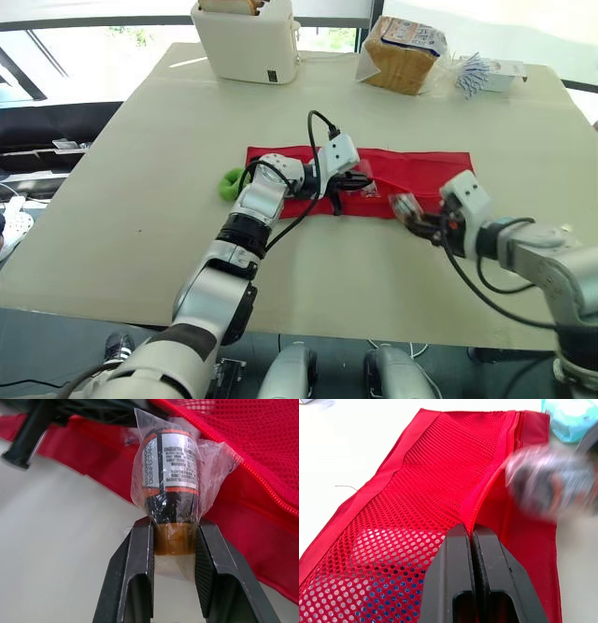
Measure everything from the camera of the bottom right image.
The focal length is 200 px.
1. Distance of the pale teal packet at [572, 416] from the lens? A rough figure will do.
21 cm
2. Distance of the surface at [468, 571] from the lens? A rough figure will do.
6 cm
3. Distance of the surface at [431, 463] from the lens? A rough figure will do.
20 cm
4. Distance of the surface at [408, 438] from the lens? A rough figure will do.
24 cm
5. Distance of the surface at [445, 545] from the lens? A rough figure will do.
7 cm
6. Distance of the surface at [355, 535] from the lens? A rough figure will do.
14 cm
